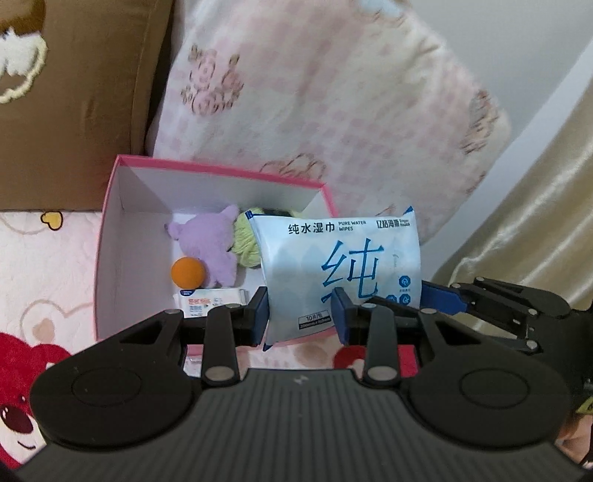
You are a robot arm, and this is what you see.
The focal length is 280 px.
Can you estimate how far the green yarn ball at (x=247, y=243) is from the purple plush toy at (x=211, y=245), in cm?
approx. 4.6cm
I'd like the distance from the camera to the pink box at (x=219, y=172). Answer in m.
approx. 0.326m
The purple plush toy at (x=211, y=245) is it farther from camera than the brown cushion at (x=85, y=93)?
yes
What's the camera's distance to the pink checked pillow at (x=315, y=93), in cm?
approx. 29.4cm
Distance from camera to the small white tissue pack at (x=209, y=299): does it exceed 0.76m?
no
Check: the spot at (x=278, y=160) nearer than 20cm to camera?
no
